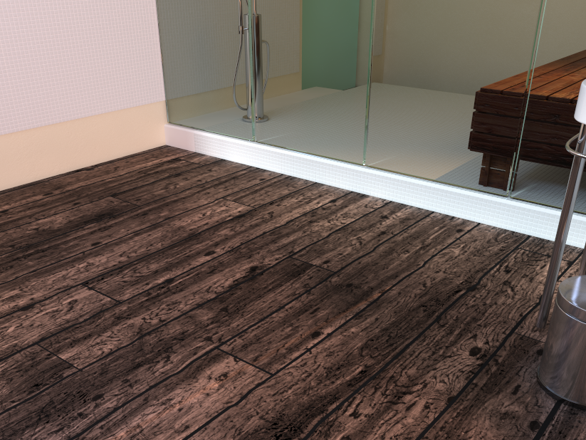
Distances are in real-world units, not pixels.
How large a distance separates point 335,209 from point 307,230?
262mm

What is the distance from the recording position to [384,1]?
8.58 ft

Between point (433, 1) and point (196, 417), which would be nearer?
point (196, 417)

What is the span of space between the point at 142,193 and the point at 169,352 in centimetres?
134

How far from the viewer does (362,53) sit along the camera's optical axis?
275 centimetres

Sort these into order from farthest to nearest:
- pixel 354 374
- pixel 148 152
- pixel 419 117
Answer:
pixel 148 152, pixel 419 117, pixel 354 374

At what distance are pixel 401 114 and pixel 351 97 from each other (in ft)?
0.87

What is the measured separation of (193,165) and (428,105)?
134cm

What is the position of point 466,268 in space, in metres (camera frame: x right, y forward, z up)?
(0.62, 2.26, -0.17)

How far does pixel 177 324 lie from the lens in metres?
1.92

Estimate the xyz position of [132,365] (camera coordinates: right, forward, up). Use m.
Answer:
(-0.44, 1.73, -0.40)

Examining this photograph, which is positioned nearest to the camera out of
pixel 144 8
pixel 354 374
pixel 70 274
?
pixel 354 374

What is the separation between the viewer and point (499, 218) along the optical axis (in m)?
2.59

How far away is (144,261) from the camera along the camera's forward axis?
7.59 feet

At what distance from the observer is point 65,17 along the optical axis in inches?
120

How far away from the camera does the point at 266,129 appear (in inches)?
128

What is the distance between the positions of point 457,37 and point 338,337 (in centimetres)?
132

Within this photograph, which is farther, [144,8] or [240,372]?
[144,8]

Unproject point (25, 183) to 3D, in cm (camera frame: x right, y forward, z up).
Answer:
(-131, 311, 18)

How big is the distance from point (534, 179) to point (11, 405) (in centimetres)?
198

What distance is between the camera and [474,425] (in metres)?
1.51

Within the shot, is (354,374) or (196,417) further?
(354,374)

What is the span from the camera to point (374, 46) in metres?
2.71
